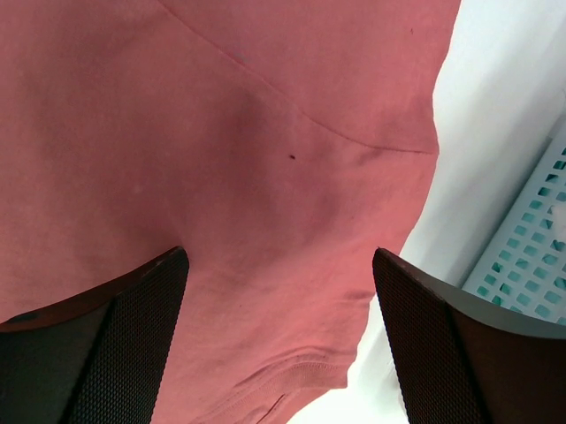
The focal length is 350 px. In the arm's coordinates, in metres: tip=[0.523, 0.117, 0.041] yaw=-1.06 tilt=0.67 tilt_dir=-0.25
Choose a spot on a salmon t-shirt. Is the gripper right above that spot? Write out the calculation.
Salmon t-shirt: pixel (252, 134)
Spot straight below the gripper: (260, 236)
Gap right in the image: about -0.003 m
Gap up in the image: about 0.048 m
Image right, in the arm's axes = (cos(yaw), sin(yaw)) = (cos(-1.06), sin(-1.06)) = (0.489, -0.872)
Image up, in the arm's axes = (-sin(yaw), cos(yaw)) = (0.872, 0.489)
Move = gap right * image right + gap up * image up = -0.003 * (0.489, -0.872) + 0.048 * (0.872, 0.489) = (0.040, 0.026) m
Target = tip + move = (0.523, 0.117) + (0.040, 0.026) = (0.563, 0.143) m
Length of the move = sqrt(0.040^2 + 0.026^2) = 0.048 m
Lined up (within 0.02 m)? 0.048 >= 0.02, so no
